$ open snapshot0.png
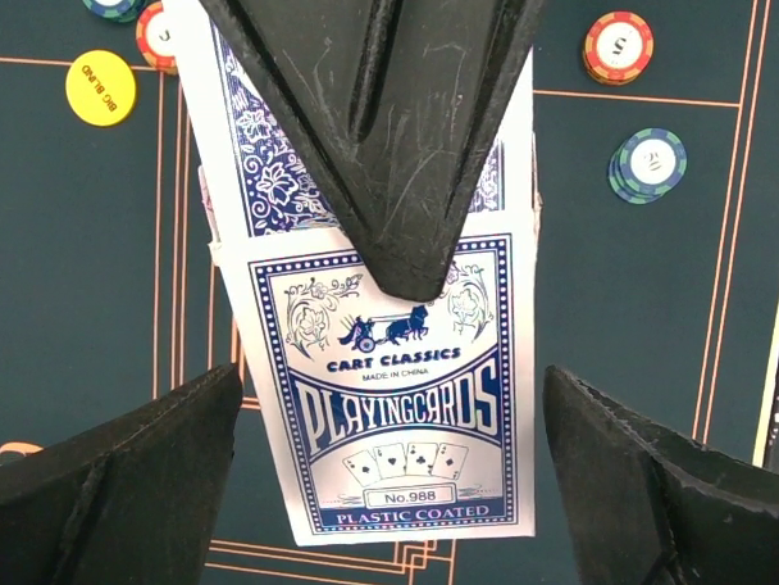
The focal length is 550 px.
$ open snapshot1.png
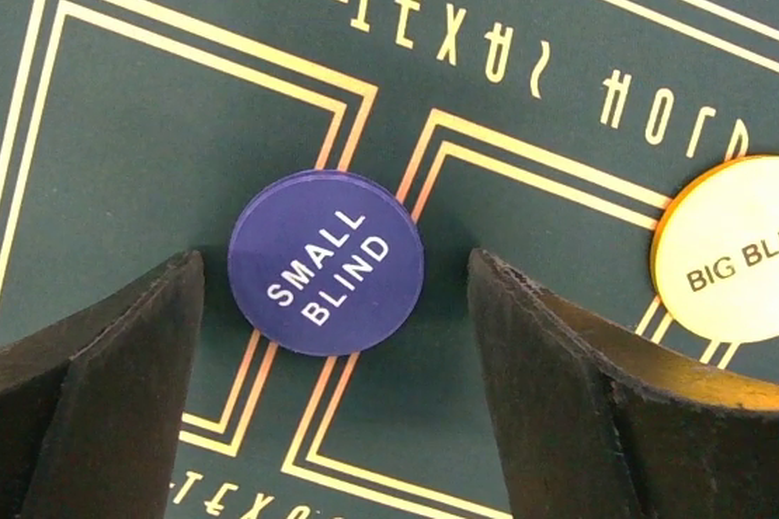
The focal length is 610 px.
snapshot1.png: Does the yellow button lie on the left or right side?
Right
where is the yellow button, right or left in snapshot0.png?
Left
